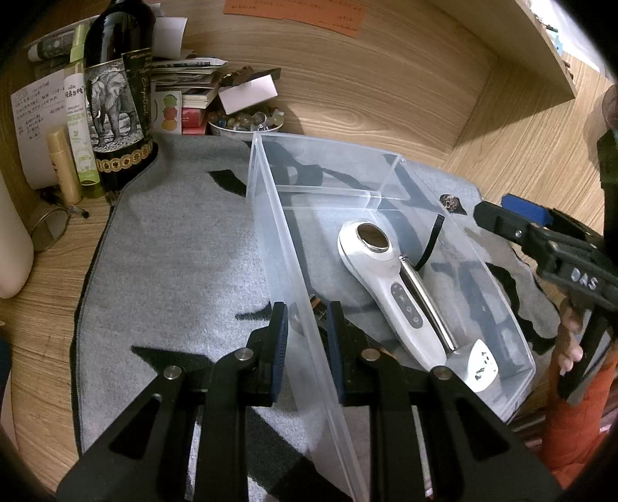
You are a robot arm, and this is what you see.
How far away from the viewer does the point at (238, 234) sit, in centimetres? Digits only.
20.3
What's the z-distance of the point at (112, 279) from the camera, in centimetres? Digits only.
14.0
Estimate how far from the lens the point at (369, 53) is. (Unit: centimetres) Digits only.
28.2
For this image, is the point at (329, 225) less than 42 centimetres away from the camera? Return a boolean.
true
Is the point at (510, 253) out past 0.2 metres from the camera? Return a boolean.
true
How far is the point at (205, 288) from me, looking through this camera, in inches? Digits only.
6.4
